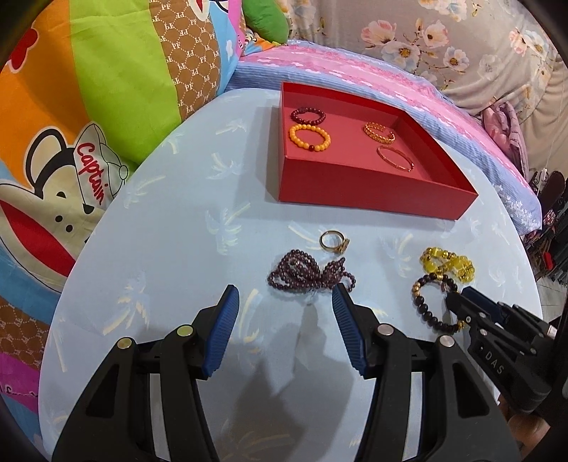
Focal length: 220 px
1. Say the depth of pixel (413, 383). In m, please. Format: JSON
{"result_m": 0.113}
2. Tell me the distance from the viewpoint to pixel (388, 343). In m, please. Format: JSON
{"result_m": 0.066}
3. Which one is less deep in the scene, pixel (388, 76) or pixel (363, 129)? Format: JSON
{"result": "pixel (363, 129)"}
4. How far is pixel (178, 153) from where the picture was taken, in m? Format: JSON
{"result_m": 0.225}
